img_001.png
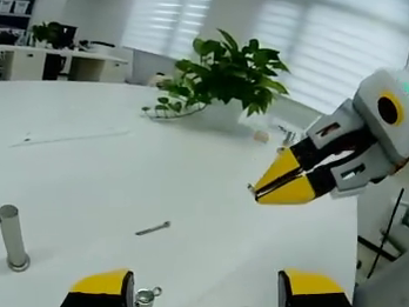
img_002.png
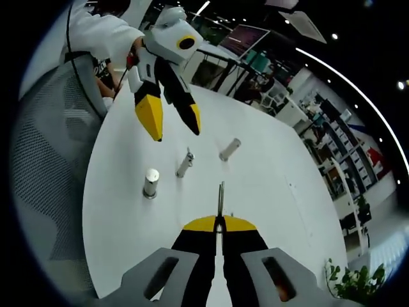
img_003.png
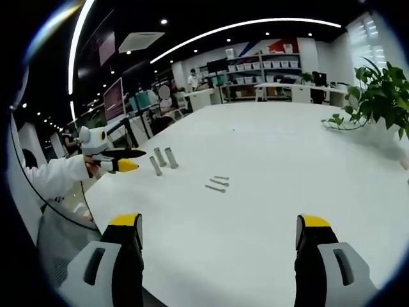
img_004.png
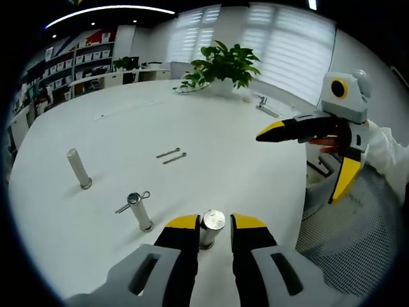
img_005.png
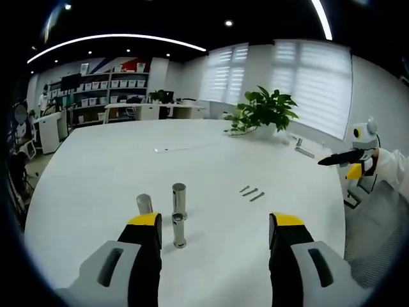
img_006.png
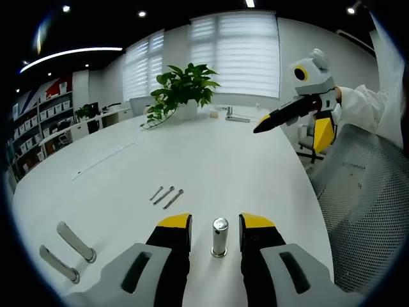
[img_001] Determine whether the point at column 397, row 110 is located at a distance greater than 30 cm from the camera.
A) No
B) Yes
A)
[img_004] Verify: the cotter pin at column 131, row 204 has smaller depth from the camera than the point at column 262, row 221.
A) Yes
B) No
A)
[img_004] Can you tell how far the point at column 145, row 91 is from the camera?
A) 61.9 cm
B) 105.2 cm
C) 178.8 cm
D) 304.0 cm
A)
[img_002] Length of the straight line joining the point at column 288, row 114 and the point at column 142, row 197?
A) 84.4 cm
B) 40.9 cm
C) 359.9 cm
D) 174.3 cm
C)
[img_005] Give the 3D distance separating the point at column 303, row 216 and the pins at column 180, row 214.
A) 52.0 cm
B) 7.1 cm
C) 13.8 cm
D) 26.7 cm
D)
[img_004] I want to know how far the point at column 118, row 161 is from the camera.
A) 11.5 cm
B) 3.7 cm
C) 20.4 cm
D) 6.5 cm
C)
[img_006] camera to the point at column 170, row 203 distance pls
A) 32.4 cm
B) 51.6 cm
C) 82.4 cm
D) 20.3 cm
D)
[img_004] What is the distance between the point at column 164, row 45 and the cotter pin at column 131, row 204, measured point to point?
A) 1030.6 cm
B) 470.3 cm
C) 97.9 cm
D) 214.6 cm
B)
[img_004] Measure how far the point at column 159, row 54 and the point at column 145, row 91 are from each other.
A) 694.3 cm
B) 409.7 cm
B)
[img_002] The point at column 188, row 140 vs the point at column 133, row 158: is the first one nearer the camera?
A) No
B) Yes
A)
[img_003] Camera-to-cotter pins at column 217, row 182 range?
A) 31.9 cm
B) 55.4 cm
A)
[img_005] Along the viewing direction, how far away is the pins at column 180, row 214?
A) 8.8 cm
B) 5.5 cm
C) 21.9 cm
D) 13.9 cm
D)
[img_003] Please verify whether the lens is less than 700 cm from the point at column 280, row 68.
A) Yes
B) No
A)
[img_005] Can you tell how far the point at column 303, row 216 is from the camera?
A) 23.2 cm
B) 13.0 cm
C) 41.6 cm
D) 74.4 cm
A)
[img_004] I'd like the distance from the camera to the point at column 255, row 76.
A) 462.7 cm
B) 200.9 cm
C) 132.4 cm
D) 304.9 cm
B)
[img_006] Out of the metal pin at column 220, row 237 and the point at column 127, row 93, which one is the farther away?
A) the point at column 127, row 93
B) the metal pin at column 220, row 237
A)
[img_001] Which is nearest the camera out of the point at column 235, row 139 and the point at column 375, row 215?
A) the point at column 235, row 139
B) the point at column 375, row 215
A)
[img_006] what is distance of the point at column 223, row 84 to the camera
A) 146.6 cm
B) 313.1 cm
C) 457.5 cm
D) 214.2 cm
D)
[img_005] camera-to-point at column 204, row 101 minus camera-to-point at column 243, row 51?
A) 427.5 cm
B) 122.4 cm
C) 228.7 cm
B)
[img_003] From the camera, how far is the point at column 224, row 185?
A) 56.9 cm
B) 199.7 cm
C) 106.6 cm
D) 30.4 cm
D)
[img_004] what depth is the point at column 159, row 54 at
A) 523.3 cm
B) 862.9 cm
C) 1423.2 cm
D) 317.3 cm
D)
